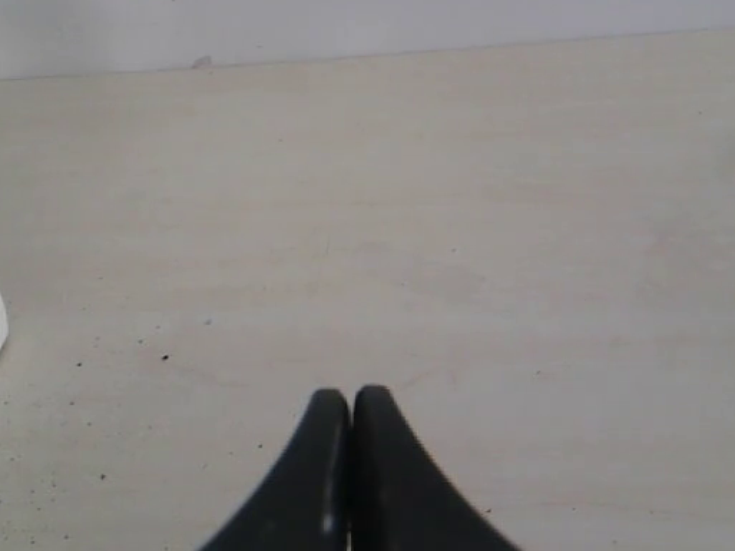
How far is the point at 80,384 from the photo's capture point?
367 mm

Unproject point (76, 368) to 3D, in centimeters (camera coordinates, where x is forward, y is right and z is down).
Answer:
(37.6, -15.4, 4.9)

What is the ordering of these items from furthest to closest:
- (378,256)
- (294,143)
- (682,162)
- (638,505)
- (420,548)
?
(294,143) → (682,162) → (378,256) → (638,505) → (420,548)

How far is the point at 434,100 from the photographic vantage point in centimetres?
57.8

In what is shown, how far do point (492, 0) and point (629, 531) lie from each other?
0.469 meters

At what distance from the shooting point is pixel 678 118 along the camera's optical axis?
519 millimetres

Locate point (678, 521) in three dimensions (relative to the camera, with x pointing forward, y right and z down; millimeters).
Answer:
(281, 120, 95)

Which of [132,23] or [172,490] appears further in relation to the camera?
[132,23]

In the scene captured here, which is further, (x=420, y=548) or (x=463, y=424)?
(x=463, y=424)

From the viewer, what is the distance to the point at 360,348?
367mm

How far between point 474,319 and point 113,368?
19.2 cm

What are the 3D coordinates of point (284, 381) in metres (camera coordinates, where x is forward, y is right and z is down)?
(0.355, -0.042, 0.053)

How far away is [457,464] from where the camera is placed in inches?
12.16

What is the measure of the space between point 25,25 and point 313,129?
316mm

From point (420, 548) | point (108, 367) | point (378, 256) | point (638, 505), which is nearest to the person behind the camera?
point (420, 548)

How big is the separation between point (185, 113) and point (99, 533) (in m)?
0.395

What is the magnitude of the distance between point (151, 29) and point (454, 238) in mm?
391

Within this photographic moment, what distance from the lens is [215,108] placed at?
1.989 feet

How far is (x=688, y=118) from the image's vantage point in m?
0.517

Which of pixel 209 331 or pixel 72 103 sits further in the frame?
pixel 72 103

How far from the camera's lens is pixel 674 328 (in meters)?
0.359

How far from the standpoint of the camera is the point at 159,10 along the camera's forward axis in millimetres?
635

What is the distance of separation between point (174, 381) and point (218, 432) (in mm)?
44
